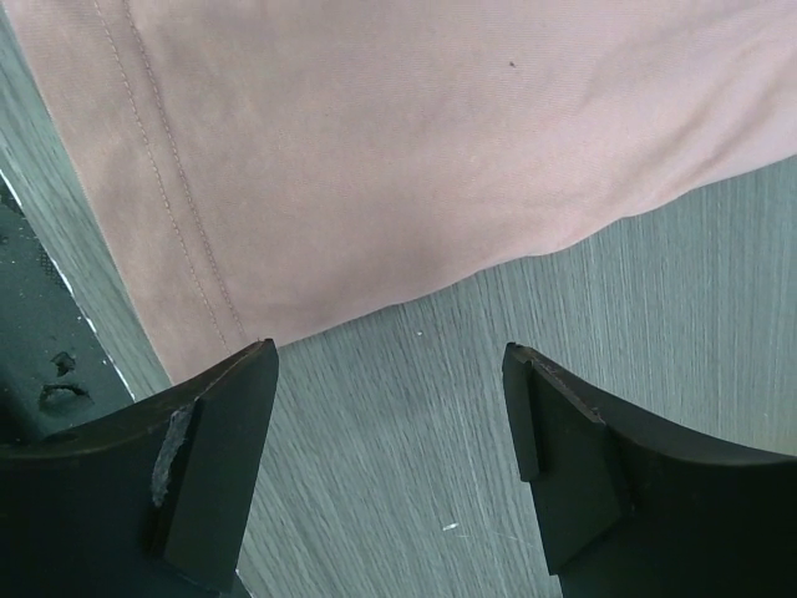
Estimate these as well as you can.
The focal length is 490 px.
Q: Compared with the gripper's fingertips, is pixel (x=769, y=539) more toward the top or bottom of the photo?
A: Bottom.
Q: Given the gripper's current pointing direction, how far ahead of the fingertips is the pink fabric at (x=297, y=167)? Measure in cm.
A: 5.2 centimetres.
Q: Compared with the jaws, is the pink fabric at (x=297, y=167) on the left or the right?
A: Left.
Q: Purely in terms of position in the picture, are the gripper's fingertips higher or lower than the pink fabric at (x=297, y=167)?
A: Lower.
